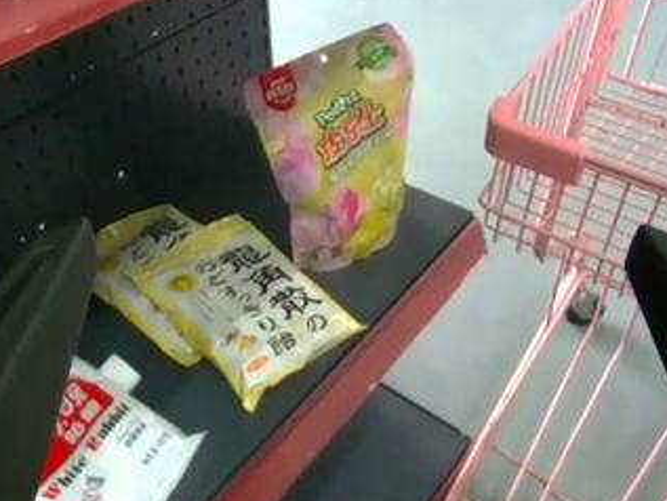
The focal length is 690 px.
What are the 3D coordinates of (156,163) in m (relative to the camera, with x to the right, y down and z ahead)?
(-0.189, -0.092, 0.736)

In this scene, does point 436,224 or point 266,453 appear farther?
point 436,224

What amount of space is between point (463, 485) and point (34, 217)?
62.9 cm

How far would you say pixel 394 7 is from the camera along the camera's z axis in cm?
216.3

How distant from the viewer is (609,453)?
1.059 metres

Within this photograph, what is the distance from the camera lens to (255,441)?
1.772 ft

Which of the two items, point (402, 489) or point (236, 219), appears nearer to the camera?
point (236, 219)

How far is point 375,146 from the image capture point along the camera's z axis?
64.8cm

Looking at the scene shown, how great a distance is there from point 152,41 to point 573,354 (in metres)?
0.883

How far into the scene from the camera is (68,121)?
636 mm

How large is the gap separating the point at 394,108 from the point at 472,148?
3.517 feet

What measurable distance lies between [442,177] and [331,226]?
99.2 centimetres

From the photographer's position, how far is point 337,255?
2.198 ft

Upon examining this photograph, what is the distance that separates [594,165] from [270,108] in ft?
0.862

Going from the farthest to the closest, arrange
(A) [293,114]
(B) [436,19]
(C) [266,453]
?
1. (B) [436,19]
2. (A) [293,114]
3. (C) [266,453]

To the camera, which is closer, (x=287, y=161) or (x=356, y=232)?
(x=287, y=161)

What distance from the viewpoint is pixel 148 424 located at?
20.40 inches

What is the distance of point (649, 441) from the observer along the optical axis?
107.6 centimetres

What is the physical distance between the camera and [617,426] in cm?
109.6

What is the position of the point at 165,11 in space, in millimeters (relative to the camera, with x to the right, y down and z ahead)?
(-165, -233, 681)

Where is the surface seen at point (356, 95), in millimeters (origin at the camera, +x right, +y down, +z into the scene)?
(20, -137, 621)

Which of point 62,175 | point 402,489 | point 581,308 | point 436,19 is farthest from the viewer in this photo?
point 436,19

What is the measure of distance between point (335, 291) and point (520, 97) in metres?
0.245
